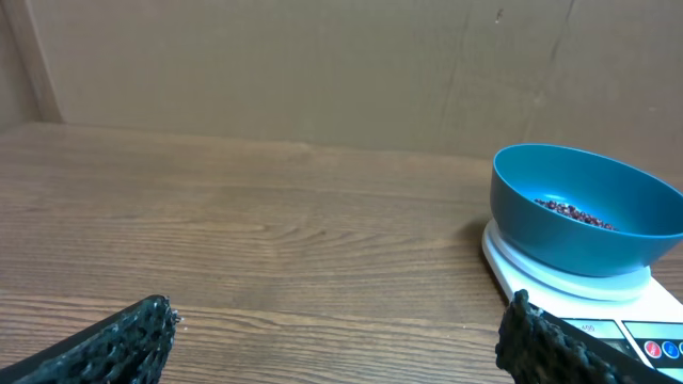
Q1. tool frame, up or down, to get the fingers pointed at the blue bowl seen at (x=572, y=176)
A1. down

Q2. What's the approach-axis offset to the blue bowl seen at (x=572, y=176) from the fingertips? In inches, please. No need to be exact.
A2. 11

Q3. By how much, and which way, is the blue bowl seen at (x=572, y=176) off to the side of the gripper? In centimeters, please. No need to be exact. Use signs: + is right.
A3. 26

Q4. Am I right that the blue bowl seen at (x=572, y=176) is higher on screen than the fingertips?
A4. yes

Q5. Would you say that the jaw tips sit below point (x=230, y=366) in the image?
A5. no

